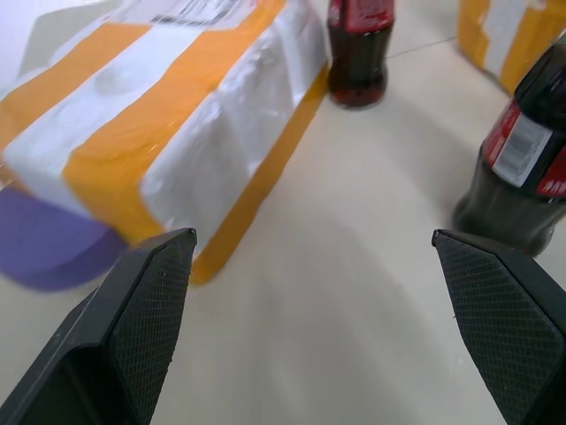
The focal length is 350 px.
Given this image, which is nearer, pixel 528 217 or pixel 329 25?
pixel 528 217

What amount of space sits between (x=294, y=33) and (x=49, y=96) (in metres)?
0.17

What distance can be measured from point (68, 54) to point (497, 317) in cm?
28.0

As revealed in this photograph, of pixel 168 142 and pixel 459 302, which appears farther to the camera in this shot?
pixel 168 142

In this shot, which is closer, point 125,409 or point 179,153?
point 125,409

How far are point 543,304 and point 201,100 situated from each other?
175 millimetres

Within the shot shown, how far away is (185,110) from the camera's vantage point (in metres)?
0.19

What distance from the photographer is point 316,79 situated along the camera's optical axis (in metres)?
0.30

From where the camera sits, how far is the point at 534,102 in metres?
0.14

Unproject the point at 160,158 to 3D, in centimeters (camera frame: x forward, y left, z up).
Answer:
(16.9, 5.9, 2.7)

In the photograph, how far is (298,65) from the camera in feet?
0.89

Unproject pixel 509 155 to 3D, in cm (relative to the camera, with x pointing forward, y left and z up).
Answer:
(15.9, -10.4, 2.7)

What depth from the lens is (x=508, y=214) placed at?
178mm

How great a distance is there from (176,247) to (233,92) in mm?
139

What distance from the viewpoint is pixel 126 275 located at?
68mm

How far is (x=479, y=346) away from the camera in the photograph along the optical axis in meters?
0.08

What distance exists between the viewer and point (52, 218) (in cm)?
21.4

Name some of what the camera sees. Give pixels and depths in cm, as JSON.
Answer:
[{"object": "taped box", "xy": [167, 116], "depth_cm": 18.5}]
